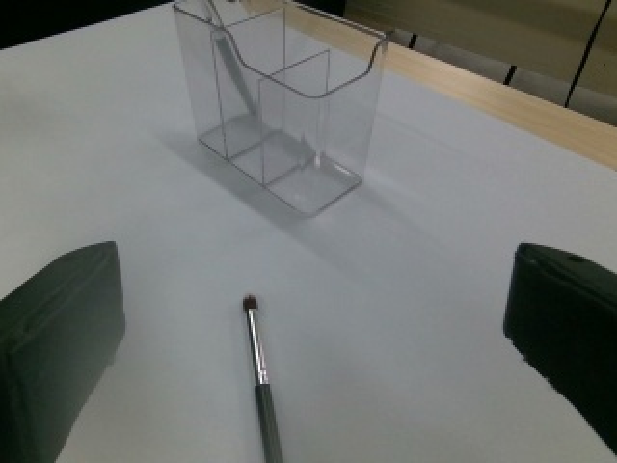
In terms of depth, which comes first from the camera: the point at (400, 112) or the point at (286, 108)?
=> The point at (286, 108)
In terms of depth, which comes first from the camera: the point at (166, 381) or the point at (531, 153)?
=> The point at (166, 381)
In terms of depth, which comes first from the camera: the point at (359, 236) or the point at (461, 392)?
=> The point at (461, 392)
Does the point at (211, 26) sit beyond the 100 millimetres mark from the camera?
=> Yes
